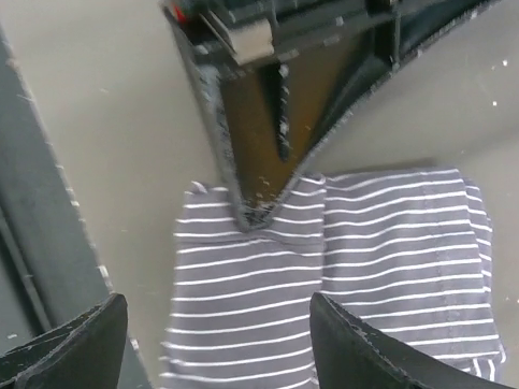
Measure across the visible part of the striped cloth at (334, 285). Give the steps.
Actual size ≈ 16.1 cm
Opposite edges: (174, 295), (490, 276)
Apparent size = √((490 − 174)² + (295 − 276)²) = 317 px
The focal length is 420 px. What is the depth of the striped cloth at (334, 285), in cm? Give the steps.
Distance from the camera = focal length × actual size ÷ apparent size = 420 × 16.1 ÷ 317 = 21.3 cm
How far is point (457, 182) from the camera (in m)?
0.21
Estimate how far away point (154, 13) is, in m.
0.20
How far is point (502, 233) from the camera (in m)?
0.21
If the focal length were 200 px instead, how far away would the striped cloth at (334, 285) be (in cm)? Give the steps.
Distance from the camera = focal length × actual size ÷ apparent size = 200 × 16.1 ÷ 317 = 10.2 cm
